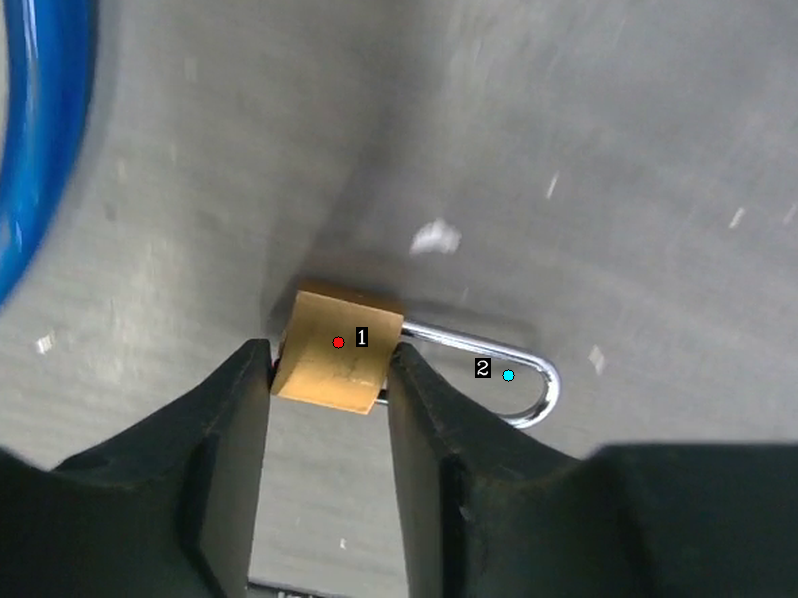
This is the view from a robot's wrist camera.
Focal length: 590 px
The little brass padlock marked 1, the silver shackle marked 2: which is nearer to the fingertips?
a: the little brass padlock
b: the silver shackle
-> a
